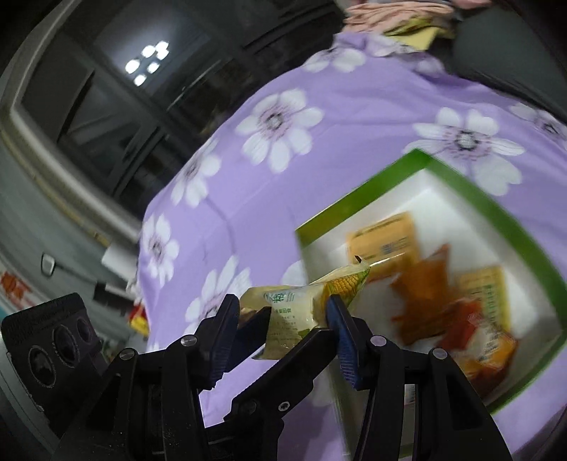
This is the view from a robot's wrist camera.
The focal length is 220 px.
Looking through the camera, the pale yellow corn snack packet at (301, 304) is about 11.1 cm away.
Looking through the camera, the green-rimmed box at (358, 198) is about 25.9 cm away.
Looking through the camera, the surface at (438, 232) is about 21.7 cm away.
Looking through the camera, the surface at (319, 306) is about 11.0 cm away.
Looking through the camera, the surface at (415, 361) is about 6.2 cm away.
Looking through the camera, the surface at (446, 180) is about 19.4 cm away.
